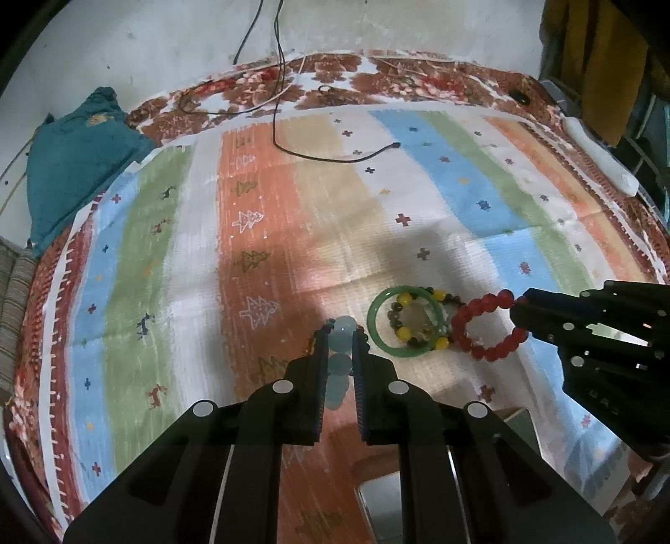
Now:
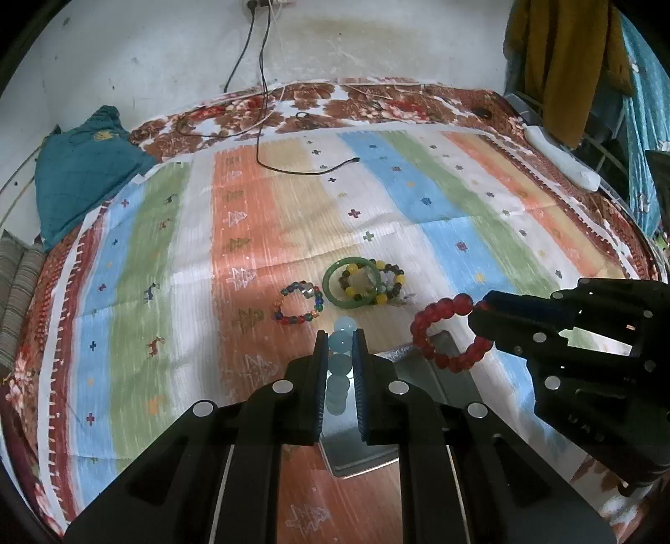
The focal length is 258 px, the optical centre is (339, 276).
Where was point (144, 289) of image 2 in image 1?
[137, 321]
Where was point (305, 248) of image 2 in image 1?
[343, 269]
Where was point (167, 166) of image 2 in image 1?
[166, 150]
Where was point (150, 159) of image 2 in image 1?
[148, 142]
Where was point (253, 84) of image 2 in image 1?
[268, 54]
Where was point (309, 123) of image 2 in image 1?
[334, 98]
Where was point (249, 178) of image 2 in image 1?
[265, 164]
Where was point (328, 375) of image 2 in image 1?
on the gripper
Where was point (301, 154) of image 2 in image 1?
[329, 135]
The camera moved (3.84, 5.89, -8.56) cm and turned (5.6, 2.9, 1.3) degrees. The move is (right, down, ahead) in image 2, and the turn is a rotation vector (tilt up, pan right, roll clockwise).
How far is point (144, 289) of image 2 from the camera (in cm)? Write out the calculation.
In image 1: (137, 321)
Lens distortion: too large to triangulate
Estimated depth: about 30.0 cm
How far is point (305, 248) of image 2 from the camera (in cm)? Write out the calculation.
In image 1: (343, 269)
Lens distortion: small
With the camera's turn undone = (343, 269) rotated by (-5.6, -2.9, -1.3) degrees = (330, 294)
Disparity in y = 294 - 248 = 46 px
Pixels from centre = 294 - 276 = 18 px
Depth = (focal length * move down - pixels from centre * move ahead) / disparity = (258 * 5.89 - 18 * (-8.56)) / 46 = (1519.62 - (-154.08)) / 46 = 1673.7 / 46 = 36.4 cm
